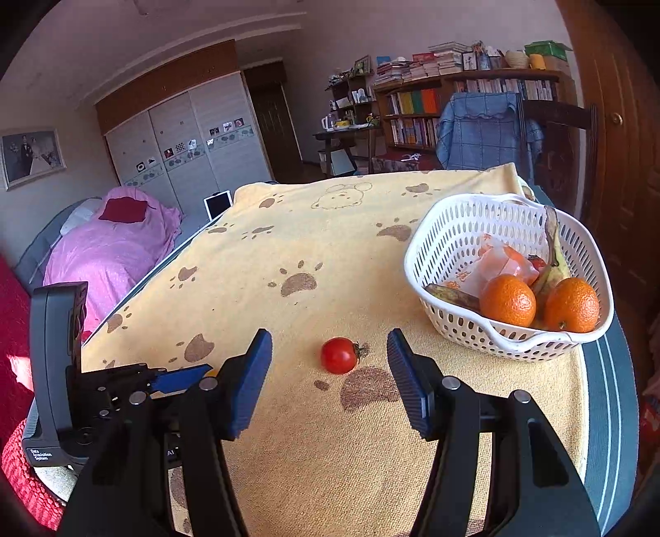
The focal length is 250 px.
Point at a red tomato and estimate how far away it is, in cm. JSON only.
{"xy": [338, 351], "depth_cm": 18.3}
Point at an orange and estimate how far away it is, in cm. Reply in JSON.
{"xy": [507, 299], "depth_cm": 11.6}
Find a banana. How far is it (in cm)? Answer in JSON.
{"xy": [541, 286], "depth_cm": 12.7}
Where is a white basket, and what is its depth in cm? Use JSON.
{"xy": [445, 241], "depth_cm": 23.0}
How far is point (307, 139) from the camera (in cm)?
450.1
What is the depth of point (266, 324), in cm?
25.7
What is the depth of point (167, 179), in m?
3.067
